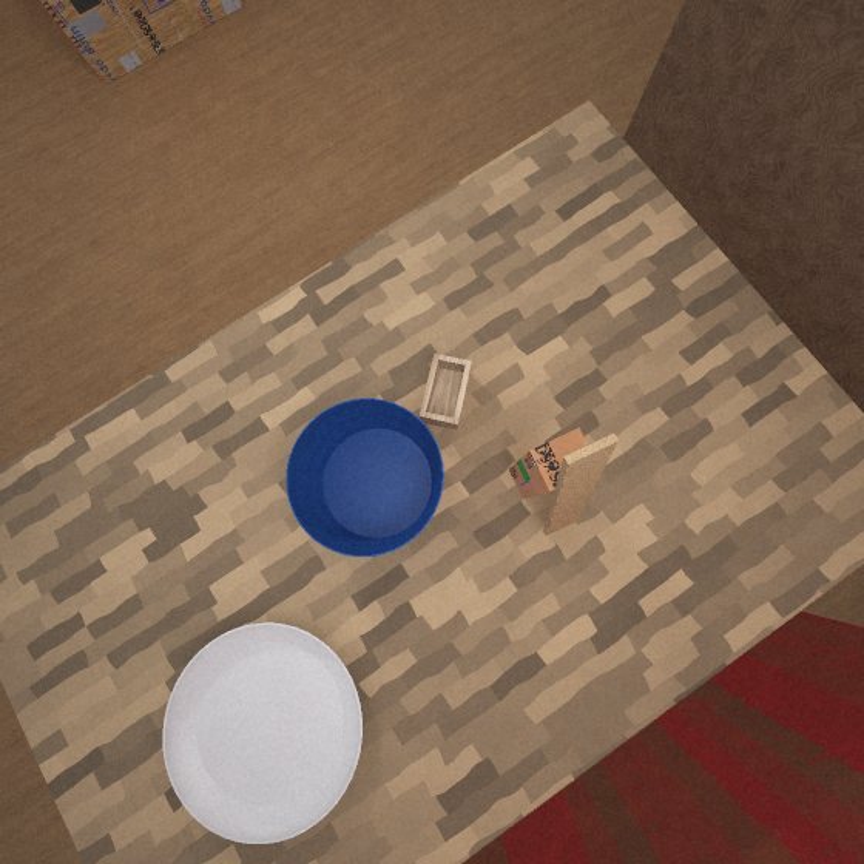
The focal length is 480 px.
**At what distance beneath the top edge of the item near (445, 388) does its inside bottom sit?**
3.0 cm

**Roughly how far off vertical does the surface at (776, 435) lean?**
90°

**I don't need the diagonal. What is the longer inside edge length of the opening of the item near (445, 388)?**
6.5 cm

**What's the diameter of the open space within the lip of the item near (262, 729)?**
21.1 cm

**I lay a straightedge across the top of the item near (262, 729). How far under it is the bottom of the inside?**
2.0 cm

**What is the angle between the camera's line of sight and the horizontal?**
79°

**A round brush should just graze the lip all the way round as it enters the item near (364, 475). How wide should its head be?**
15.8 cm

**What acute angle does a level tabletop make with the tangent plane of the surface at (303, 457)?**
83°

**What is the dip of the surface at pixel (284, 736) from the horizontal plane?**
0°

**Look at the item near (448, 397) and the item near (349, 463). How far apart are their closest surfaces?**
1.5 cm

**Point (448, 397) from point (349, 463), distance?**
14.4 cm

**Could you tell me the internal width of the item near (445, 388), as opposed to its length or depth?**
3.3 cm

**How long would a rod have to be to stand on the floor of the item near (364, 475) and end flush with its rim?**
8.7 cm

